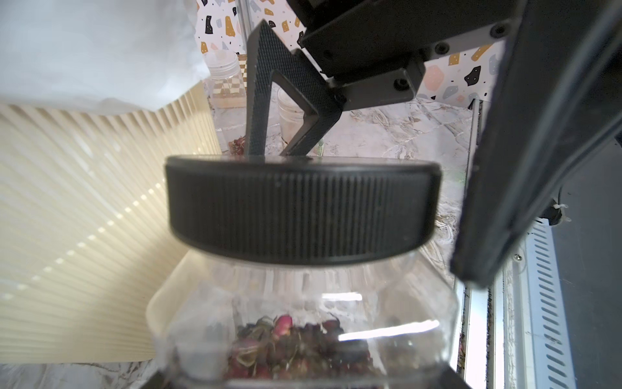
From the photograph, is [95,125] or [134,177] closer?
[95,125]

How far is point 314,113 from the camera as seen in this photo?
0.437 ft

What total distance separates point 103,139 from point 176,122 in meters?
0.045

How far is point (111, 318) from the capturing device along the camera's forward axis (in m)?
0.135

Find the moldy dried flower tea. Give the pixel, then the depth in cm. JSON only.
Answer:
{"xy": [296, 343], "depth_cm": 5.8}

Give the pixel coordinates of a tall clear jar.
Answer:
(225, 73)

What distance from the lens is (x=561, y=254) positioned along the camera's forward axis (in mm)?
343

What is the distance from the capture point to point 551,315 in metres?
0.291

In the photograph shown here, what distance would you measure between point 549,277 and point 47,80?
518 millimetres

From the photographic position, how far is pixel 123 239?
4.73 inches

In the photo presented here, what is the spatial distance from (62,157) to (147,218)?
5.3 centimetres

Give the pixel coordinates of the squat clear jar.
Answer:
[302, 302]

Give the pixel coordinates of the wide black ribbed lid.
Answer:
[302, 209]

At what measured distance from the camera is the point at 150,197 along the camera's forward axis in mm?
131

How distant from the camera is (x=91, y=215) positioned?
10.1 centimetres

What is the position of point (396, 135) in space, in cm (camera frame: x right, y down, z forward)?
(20.5, -14.6, 50.5)

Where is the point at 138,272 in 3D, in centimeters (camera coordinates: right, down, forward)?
(-10.6, 4.1, 13.7)

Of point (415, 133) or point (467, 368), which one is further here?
point (415, 133)

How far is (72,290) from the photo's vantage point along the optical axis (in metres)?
0.106

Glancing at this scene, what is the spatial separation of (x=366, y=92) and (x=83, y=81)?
4.70 inches
